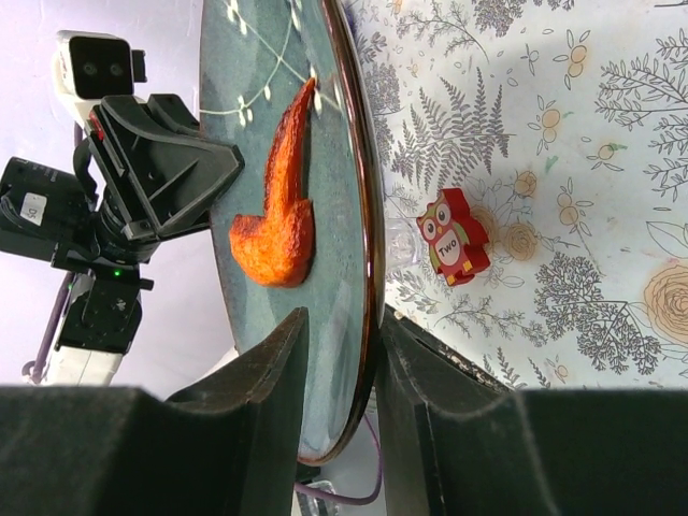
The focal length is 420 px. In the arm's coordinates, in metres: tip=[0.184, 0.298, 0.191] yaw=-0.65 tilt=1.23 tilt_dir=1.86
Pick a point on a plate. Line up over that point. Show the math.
Plate: pixel (263, 47)
Where the gripper would land: (650, 261)
Error right in the picture ≈ -0.067 m
Error up in the picture ≈ 0.098 m
Picture right, in the arm's axes = (cos(yaw), sin(yaw)) = (cos(-0.65), sin(-0.65)) = (0.796, -0.605)
Picture up, in the arm's axes = (-sin(yaw), cos(yaw)) = (0.605, 0.796)
Move = error right × picture right + error up × picture up = -0.067 × (0.796, -0.605) + 0.098 × (0.605, 0.796) = (0.006, 0.119) m
New position = tip + move = (0.184, 0.298) + (0.006, 0.119) = (0.190, 0.417) m
Length of the move = √(0.006² + 0.119²) = 0.119 m
Lined up before the move (within 0.02 m)? 0.119 ≥ 0.02, so no
